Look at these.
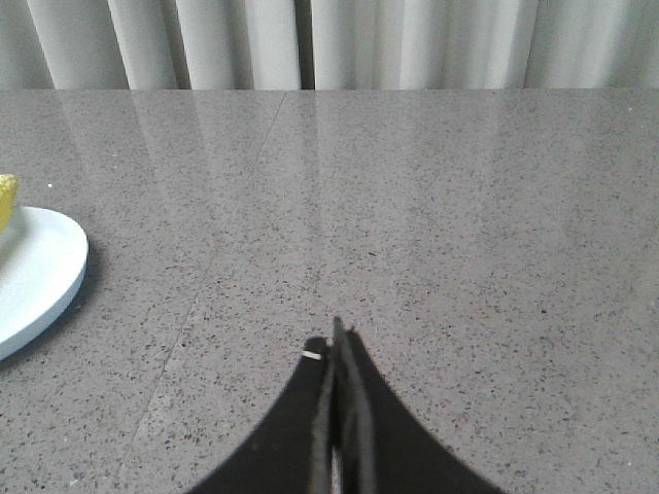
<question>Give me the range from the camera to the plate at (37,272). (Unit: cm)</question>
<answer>37.9 cm</answer>
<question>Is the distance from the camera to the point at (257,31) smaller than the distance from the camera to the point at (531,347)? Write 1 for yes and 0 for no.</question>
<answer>0</answer>
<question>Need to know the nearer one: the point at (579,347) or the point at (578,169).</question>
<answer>the point at (579,347)</answer>
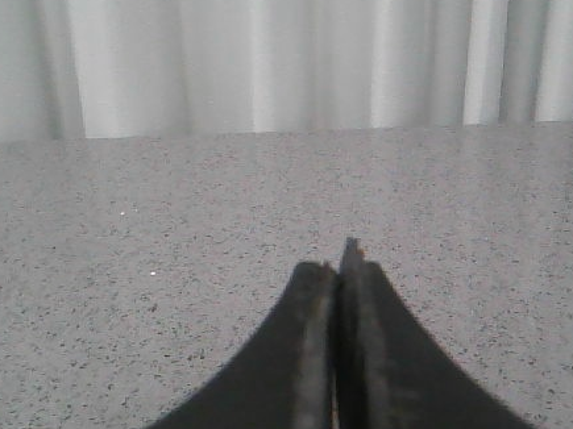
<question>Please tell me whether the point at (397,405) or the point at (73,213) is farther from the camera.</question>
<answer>the point at (73,213)</answer>
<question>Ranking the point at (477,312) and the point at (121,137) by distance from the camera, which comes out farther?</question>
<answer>the point at (121,137)</answer>
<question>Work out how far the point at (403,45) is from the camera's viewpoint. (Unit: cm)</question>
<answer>68.1 cm</answer>
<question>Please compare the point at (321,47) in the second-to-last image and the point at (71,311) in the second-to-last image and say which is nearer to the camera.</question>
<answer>the point at (71,311) in the second-to-last image</answer>
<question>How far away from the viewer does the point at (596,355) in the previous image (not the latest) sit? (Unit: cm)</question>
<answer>30.4 cm</answer>
